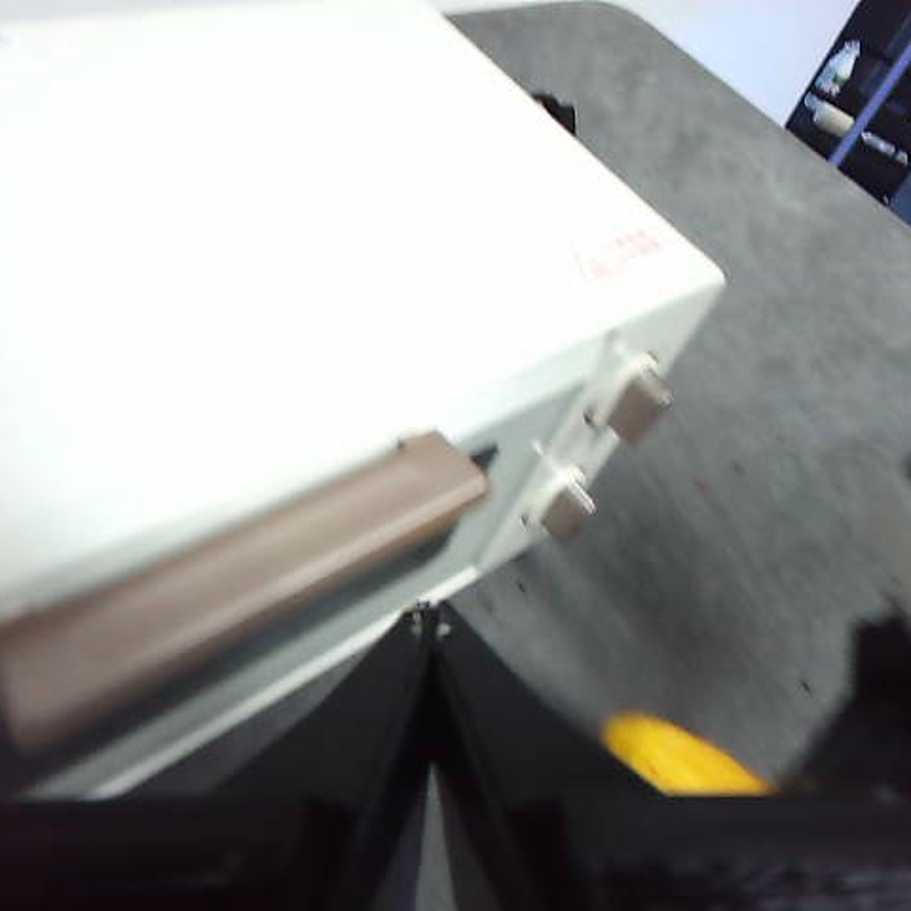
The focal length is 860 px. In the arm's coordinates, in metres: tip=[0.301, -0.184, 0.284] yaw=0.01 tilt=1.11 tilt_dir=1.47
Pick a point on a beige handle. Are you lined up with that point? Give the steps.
Beige handle: pixel (63, 665)
Going straight down, the gripper lands at: (357, 831)
Offset right in the picture: about -0.065 m
Offset up in the picture: about 0.033 m
Picture right, in the arm's axes = (cos(yaw), sin(yaw)) = (cos(0.01), sin(0.01)) = (1.000, 0.010)
Picture up, in the arm's axes = (-sin(yaw), cos(yaw)) = (-0.010, 1.000)
Move = offset right * picture right + offset up * picture up = -0.065 * (1.000, 0.010) + 0.033 * (-0.010, 1.000) = (-0.065, 0.032) m
Target = tip + move = (0.301, -0.184) + (-0.065, 0.032) = (0.236, -0.152) m
Distance to move = sqrt((-0.065)^2 + 0.032^2) = 0.072 m
Lined up (within 0.02 m)? 0.072 >= 0.02, so no
